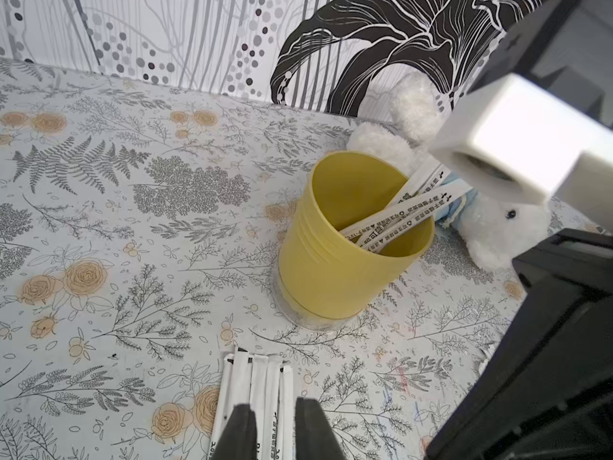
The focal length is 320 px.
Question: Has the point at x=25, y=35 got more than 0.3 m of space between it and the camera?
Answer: Yes.

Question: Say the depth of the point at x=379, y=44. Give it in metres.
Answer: Approximately 0.605 m.

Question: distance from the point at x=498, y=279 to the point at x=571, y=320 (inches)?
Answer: Approximately 17.9 in.

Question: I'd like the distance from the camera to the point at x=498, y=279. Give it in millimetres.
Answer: Approximately 520 mm.

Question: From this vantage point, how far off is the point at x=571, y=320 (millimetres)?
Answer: Approximately 115 mm.

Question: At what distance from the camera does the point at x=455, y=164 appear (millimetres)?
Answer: Approximately 107 mm.

